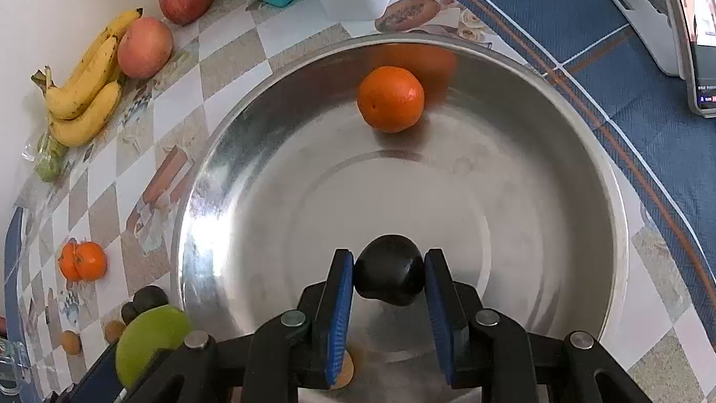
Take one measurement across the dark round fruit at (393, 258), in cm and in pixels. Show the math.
Actual size ≈ 2.7 cm
Endpoints: (383, 301), (399, 235)
Size in pixels = √((399 − 383)² + (301 − 235)²) = 68 px
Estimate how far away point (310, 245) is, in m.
0.172
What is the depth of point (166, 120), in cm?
24.2
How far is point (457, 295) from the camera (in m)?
0.092
